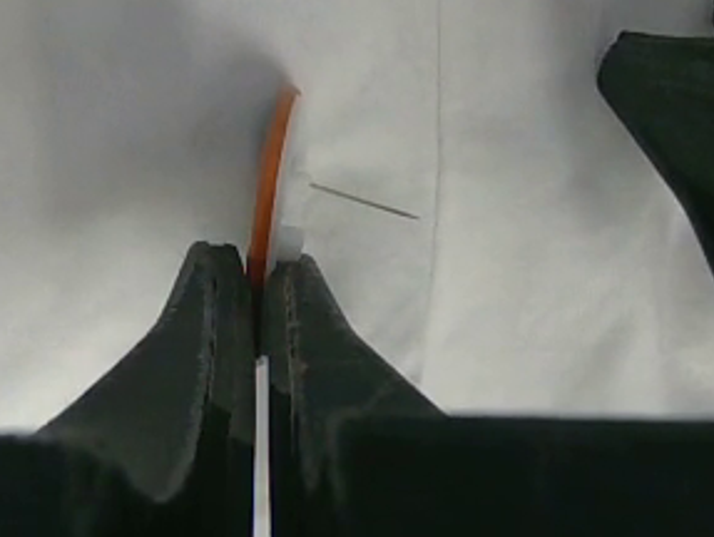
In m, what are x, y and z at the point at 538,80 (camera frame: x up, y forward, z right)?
(0.034, 0.175, 0.032)

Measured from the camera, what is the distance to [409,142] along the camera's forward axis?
17.2cm

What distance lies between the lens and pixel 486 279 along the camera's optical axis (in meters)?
0.195

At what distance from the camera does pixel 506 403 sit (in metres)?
0.213

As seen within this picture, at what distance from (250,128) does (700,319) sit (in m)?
0.113

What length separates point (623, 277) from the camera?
0.675 feet

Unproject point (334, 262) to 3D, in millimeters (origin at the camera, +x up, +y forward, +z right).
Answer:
(1, 180, -4)

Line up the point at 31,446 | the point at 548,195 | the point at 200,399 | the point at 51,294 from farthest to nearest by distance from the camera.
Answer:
the point at 548,195, the point at 51,294, the point at 200,399, the point at 31,446

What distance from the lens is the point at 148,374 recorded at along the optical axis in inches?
3.73

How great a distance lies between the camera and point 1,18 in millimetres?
133

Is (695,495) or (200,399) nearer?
(695,495)

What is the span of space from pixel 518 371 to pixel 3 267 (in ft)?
0.353

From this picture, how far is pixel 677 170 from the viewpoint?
0.557 feet

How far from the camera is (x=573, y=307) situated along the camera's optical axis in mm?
206

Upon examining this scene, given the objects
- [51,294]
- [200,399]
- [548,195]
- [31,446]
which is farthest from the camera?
[548,195]

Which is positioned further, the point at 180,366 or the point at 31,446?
the point at 180,366

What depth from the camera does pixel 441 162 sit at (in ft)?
0.581

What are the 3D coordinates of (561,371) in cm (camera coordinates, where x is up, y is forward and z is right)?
(-2.1, 21.5, 4.3)

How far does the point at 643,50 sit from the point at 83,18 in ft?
0.301

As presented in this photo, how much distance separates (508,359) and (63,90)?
10.9cm

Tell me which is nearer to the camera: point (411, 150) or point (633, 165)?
point (411, 150)

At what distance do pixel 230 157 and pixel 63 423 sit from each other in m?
0.082
